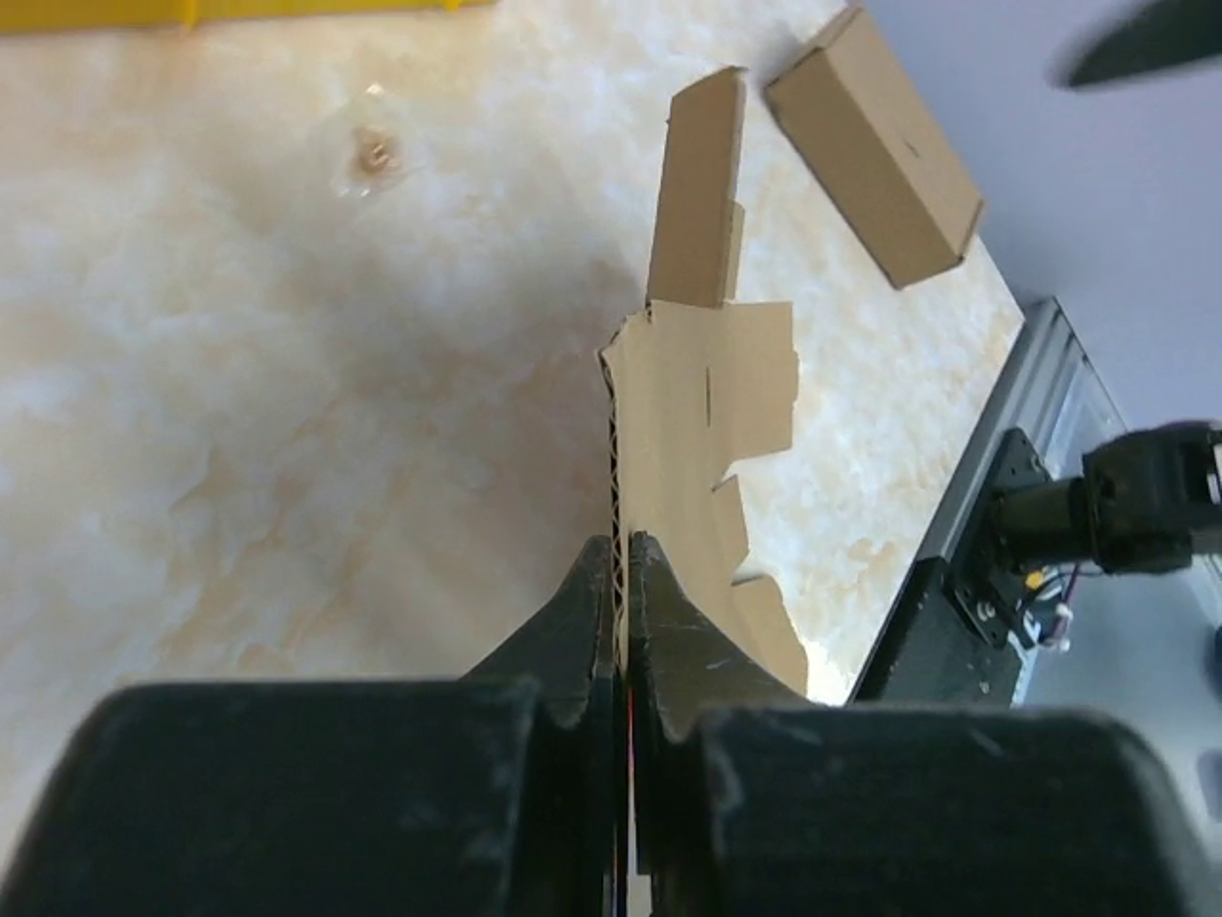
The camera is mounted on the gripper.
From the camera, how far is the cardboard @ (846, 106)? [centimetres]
49.7
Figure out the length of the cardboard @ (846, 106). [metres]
0.182
